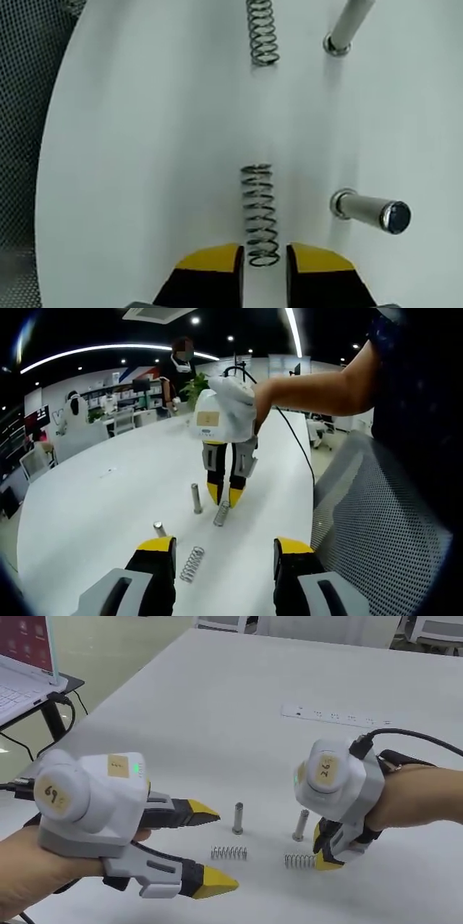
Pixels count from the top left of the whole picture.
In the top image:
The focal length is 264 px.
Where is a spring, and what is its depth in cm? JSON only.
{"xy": [258, 204], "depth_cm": 13.0}
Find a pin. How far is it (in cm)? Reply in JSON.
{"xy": [372, 209], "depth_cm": 8.6}
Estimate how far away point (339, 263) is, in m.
0.083
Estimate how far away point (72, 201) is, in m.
0.131
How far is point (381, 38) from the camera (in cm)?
14.9
